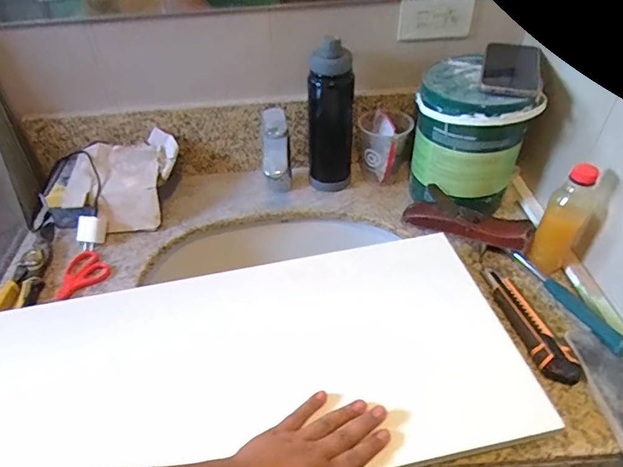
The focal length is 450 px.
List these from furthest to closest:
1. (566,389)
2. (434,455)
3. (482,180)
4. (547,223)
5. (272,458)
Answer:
(482,180) → (547,223) → (566,389) → (434,455) → (272,458)

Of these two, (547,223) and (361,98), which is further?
(361,98)

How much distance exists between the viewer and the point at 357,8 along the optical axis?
772 mm

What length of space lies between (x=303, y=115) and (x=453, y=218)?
33.0 cm

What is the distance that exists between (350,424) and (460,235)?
1.210 feet

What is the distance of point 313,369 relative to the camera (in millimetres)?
655

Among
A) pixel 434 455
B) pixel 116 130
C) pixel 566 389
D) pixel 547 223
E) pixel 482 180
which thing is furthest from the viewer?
pixel 116 130

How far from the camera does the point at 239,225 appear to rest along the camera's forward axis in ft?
2.702

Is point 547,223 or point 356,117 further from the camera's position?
point 356,117

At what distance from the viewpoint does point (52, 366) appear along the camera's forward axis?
0.608 meters

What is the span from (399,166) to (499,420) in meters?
0.520

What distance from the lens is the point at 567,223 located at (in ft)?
2.146

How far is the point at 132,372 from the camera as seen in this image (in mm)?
638

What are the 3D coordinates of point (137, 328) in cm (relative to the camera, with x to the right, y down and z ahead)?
(-25.1, 13.7, 64.2)

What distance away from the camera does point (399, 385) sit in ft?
2.010

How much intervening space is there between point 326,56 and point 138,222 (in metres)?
0.426

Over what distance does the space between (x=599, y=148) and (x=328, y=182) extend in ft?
1.391

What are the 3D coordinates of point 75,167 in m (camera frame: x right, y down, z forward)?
(-0.437, -0.121, 0.818)

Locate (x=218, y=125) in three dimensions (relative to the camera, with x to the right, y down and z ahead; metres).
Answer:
(-0.176, -0.204, 0.848)

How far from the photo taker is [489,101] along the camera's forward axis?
0.658 m

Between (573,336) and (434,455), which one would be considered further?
(573,336)

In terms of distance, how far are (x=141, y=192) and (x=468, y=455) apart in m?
0.621

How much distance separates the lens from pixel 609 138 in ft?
2.076
